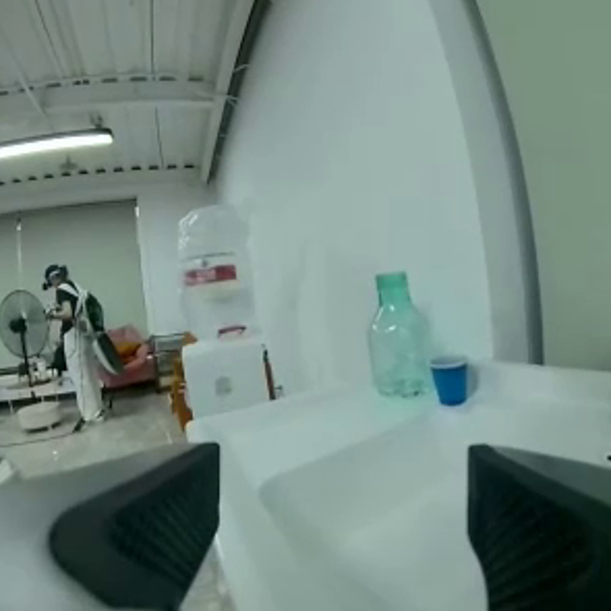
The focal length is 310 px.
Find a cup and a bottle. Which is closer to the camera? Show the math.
Cup: at (448, 380), depth ≈ 50.4 cm
Bottle: at (396, 336), depth ≈ 57.9 cm
Comparison: 50.4 < 57.9
Answer: cup
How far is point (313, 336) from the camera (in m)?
1.361
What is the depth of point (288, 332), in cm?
169.6
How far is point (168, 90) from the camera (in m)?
2.287
